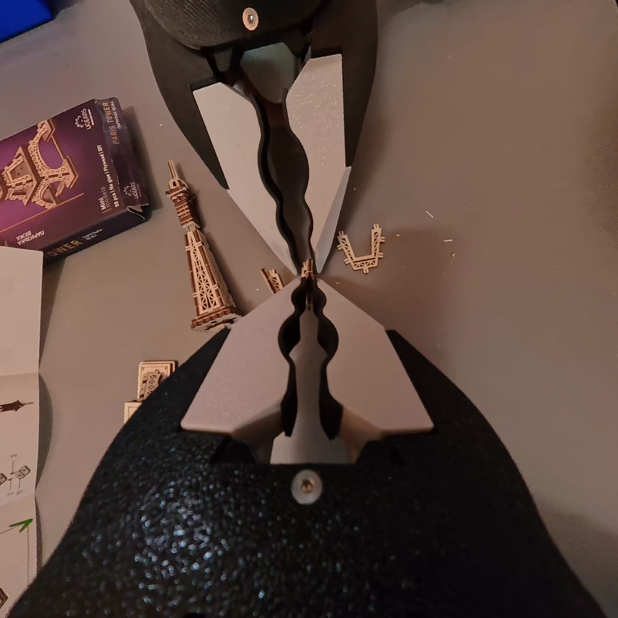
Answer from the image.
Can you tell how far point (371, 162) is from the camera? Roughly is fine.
Roughly 18 cm.
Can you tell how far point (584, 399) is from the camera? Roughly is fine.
Roughly 15 cm.
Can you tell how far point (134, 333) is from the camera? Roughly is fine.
Roughly 18 cm.
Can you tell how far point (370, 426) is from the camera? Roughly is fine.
Roughly 6 cm.
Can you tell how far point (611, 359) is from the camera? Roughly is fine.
Roughly 15 cm.
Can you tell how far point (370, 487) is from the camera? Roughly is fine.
Roughly 5 cm.
